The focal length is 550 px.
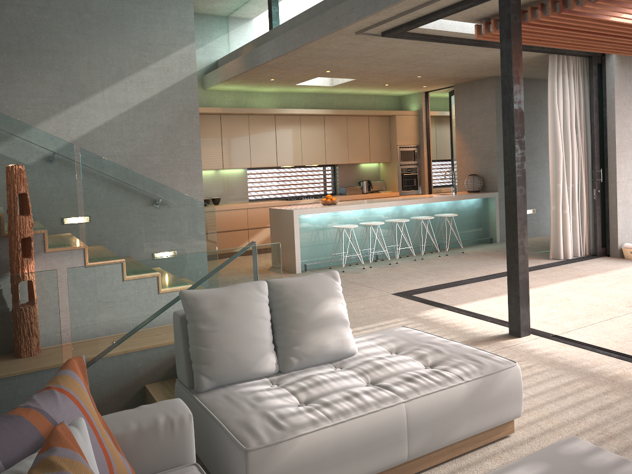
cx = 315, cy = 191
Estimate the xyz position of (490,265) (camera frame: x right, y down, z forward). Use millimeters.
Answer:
(2454, 1039, 7676)

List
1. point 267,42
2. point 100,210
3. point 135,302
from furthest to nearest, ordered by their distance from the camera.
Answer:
point 267,42
point 100,210
point 135,302

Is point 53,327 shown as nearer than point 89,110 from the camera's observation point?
Yes

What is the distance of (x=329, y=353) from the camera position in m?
3.00

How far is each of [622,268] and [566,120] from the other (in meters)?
2.19

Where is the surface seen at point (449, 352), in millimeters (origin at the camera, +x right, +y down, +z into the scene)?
(745, 904, 3053)

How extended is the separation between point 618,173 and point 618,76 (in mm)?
1394

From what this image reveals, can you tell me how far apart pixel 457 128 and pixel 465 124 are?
0.67 feet

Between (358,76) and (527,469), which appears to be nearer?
(527,469)

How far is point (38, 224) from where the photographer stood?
486 centimetres

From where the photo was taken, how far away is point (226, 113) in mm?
9444

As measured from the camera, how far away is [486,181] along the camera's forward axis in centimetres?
993

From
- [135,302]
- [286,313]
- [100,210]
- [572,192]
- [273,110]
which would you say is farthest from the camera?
[273,110]

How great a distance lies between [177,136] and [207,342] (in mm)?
4513

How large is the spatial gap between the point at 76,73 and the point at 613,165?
7.26 metres

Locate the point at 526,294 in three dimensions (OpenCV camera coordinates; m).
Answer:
(1.74, 0.86, 4.52)

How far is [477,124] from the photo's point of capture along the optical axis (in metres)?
10.0

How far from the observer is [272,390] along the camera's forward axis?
105 inches

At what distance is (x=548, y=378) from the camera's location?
3.65m

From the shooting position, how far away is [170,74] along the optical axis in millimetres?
6758

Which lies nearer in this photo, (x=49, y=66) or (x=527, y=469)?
(x=527, y=469)

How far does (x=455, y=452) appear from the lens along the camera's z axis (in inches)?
106

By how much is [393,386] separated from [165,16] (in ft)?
18.3
